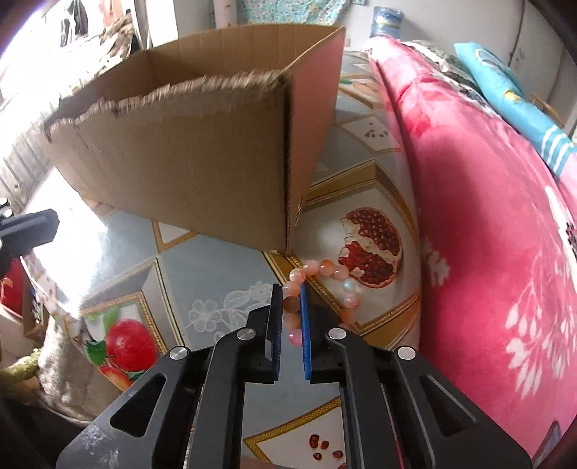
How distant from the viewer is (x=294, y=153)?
9.4 centimetres

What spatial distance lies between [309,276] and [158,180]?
114mm

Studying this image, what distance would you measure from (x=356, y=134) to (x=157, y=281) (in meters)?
0.23

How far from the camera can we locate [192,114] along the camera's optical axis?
74mm

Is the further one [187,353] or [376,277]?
[376,277]

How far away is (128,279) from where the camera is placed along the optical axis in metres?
0.14

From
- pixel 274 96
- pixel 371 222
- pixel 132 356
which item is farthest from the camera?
pixel 371 222

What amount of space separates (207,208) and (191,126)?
0.06 meters

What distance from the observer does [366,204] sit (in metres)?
0.17

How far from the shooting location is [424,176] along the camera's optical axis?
0.22 metres

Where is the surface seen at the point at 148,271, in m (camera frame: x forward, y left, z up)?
(0.141, 0.111, -0.026)

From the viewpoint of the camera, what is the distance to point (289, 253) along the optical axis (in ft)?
0.49

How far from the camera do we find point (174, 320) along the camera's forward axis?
125 mm

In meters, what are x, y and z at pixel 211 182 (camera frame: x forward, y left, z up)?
(0.108, 0.043, 0.028)

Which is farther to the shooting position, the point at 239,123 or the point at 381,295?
the point at 381,295

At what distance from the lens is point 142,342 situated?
110mm

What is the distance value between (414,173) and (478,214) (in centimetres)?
10.5

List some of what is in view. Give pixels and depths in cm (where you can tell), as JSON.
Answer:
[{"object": "box", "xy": [188, 162], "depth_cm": 9.9}, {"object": "glossy fruit-print cloth", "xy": [216, 271], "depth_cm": 14.4}, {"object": "pink-orange bead bracelet", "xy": [326, 268]}, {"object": "grey fuzzy cloth", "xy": [61, 361]}, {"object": "pink floral blanket", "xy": [487, 217]}]
